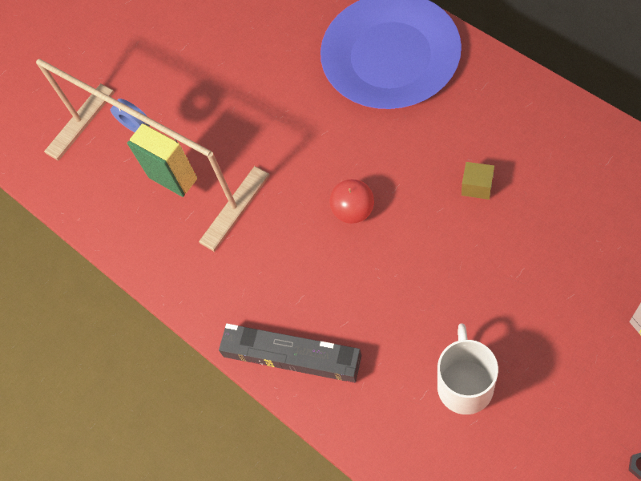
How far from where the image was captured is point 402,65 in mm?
1543

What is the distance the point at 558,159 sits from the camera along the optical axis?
56.66 inches

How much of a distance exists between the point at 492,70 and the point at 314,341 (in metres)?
0.57

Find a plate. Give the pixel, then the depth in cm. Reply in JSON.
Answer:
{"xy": [390, 52], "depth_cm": 155.7}

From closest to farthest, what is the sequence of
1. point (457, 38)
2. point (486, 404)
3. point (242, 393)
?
point (486, 404)
point (457, 38)
point (242, 393)

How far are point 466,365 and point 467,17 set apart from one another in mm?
846

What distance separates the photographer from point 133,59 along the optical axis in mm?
1621

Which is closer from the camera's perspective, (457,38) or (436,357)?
(436,357)

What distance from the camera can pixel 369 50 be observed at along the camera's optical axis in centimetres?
156.3

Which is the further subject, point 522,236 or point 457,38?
point 457,38

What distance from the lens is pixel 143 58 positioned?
5.312 ft

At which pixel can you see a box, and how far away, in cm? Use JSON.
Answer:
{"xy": [291, 353], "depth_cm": 131.9}

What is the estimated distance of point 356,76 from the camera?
154.3 cm

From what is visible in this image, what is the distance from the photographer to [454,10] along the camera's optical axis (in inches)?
73.40

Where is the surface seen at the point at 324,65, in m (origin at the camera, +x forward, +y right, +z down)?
(1.543, 0.008, -0.303)

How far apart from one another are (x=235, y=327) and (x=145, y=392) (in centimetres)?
95.0

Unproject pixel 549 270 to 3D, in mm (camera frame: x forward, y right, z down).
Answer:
(1364, 350, 46)

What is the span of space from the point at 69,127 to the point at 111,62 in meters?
0.15

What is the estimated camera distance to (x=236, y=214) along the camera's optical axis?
1453 millimetres
